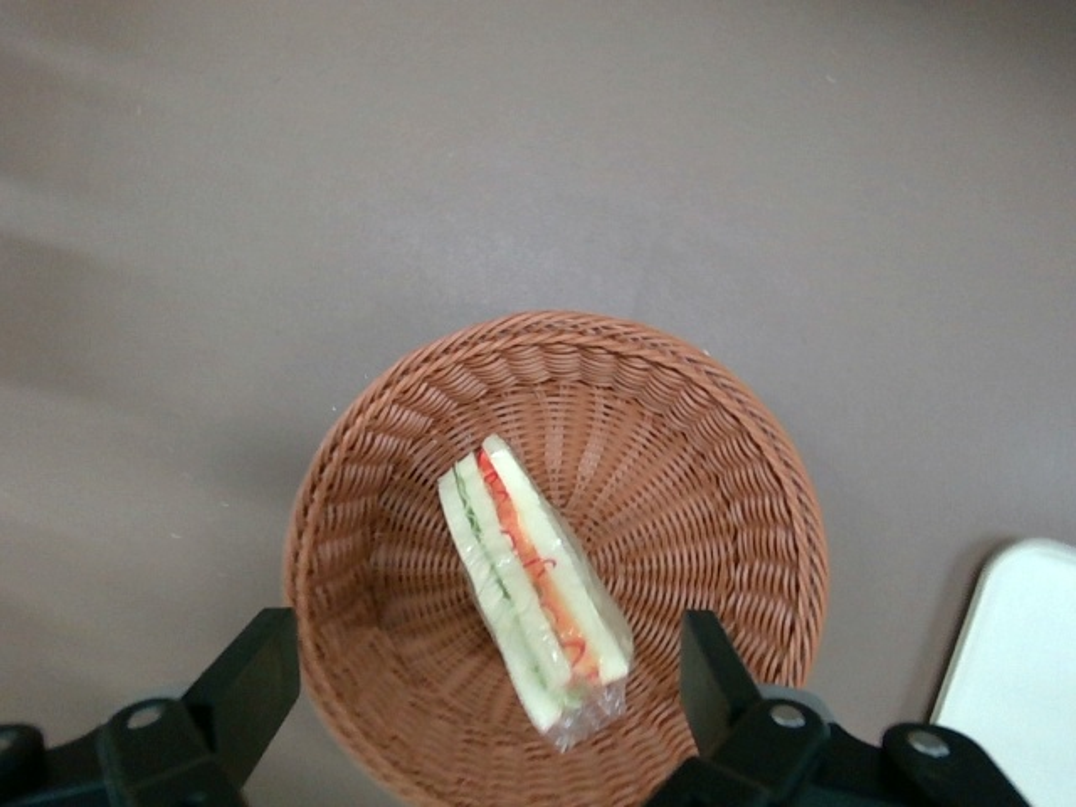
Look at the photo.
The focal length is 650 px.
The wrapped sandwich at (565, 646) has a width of 2.1 in.
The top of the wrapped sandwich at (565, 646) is 5.1 in above the tabletop.
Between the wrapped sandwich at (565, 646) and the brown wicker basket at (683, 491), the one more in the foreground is the wrapped sandwich.
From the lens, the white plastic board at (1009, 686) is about 16.4 in away.
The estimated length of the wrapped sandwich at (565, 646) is 6.1 in.
